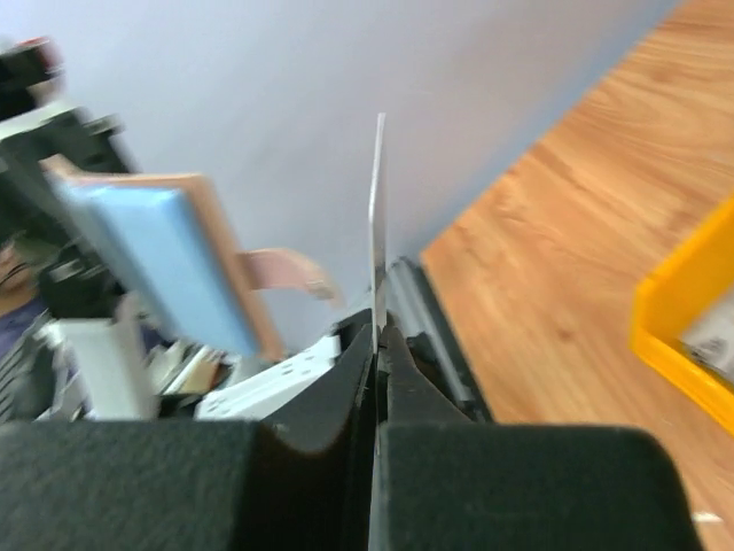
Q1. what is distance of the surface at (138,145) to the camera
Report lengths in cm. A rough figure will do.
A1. 73

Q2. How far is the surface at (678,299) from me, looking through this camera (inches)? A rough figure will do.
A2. 15

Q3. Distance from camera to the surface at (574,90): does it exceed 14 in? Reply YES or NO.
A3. YES.

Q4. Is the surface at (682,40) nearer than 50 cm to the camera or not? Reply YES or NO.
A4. NO.

